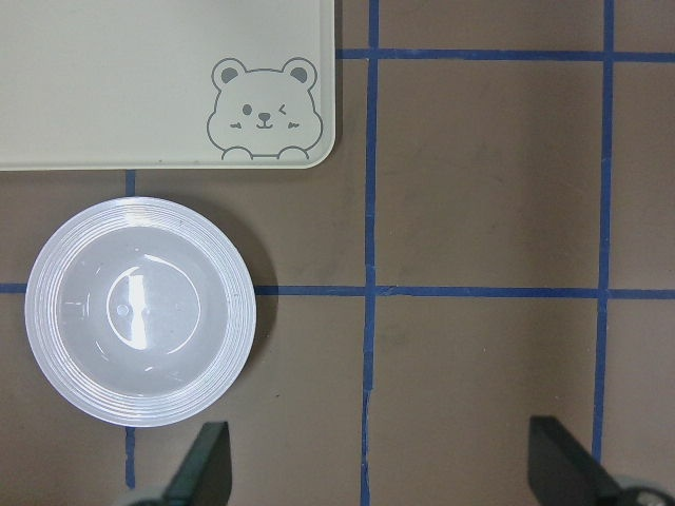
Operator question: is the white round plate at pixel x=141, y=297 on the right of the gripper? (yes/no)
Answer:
No
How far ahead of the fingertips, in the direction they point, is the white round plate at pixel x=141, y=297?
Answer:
Looks like 338 mm.
